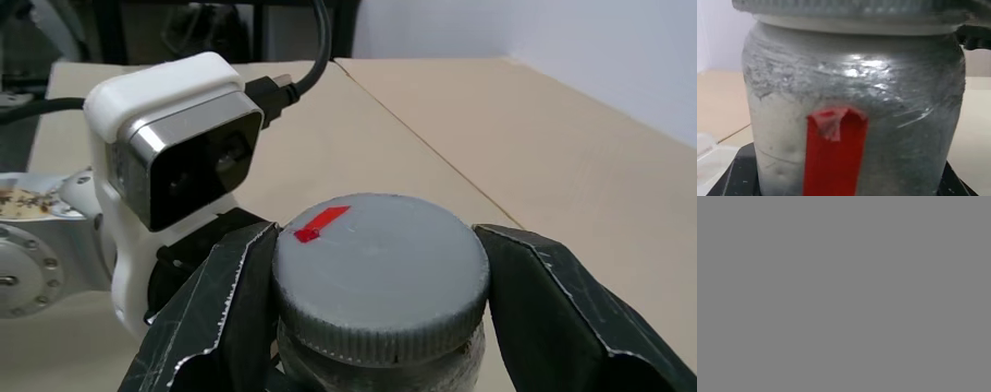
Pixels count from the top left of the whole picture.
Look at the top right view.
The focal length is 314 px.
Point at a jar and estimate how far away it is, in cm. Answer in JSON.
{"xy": [852, 175], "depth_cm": 5.6}
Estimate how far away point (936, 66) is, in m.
0.05
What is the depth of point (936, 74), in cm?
5.5
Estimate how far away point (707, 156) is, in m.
0.32
